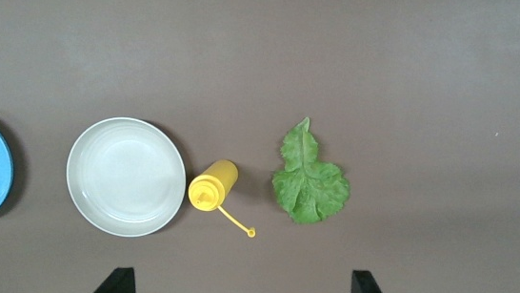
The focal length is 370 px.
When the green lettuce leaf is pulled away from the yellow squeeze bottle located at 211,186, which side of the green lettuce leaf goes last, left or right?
left
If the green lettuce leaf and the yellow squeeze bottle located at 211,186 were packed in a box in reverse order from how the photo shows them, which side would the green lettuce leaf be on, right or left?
left
